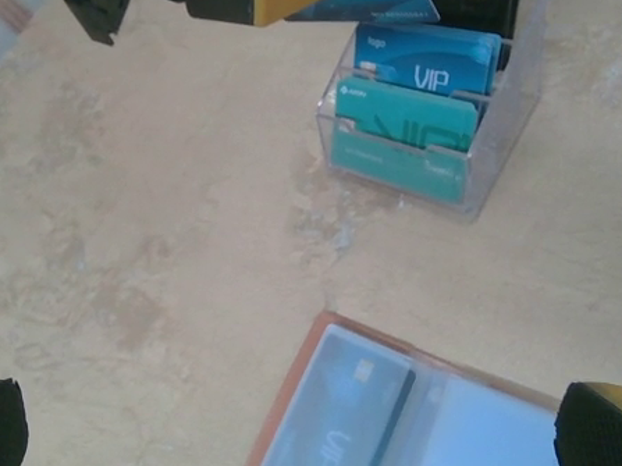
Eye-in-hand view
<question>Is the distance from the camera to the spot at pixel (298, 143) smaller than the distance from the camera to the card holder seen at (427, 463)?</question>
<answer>Nope</answer>
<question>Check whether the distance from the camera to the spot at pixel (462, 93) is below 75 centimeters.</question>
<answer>Yep</answer>
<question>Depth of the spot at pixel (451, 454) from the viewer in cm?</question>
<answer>26.3 centimeters</answer>
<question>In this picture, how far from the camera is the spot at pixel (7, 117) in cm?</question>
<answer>57.8 centimeters</answer>
